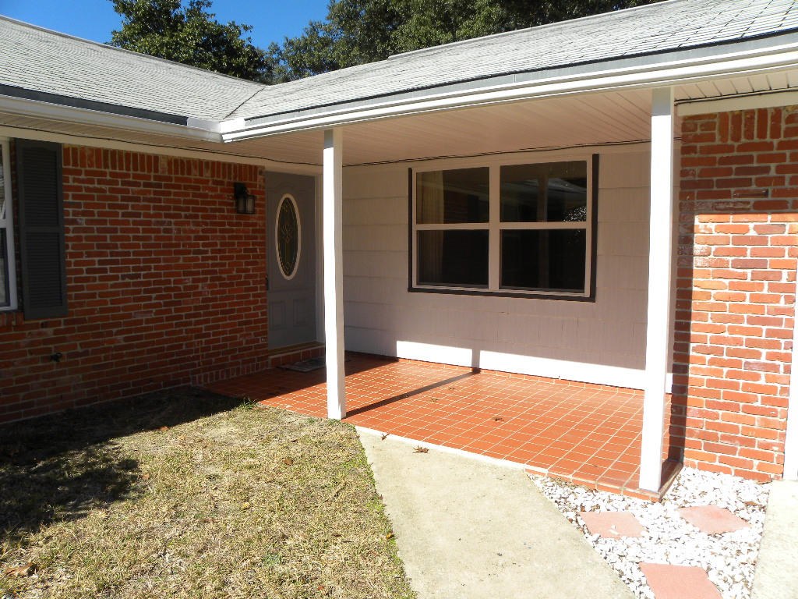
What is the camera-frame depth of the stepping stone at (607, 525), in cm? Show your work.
Opposite edges: (585, 524), (641, 525)
Real span parallel to the image plane: about 29.8 cm
Apparent span = sqrt((641 - 585)^2 + (525 - 524)^2) = 56 px
Focal length: about 600 px
Distance = focal length * real span / apparent span = 600 * 29.8 / 56 = 319.3 cm
